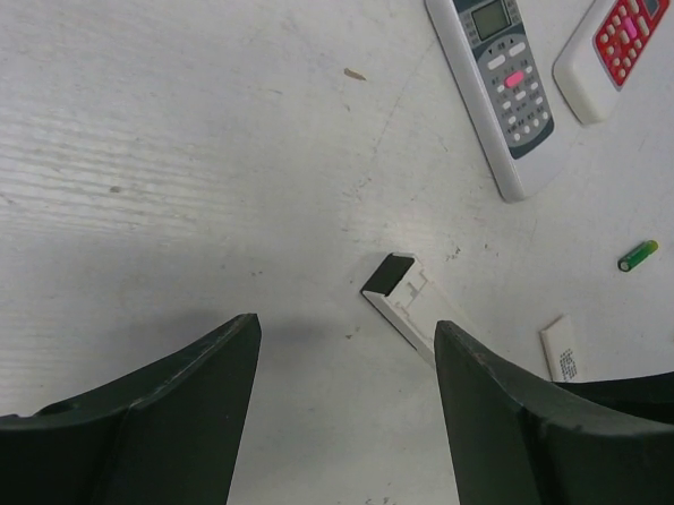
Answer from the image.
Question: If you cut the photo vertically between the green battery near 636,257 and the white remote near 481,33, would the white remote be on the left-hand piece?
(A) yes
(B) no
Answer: (A)

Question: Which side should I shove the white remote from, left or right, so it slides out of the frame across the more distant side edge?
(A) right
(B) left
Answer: (A)

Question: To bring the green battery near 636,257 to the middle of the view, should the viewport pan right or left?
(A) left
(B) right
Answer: (B)

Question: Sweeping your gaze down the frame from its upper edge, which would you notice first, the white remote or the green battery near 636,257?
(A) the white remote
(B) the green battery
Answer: (A)

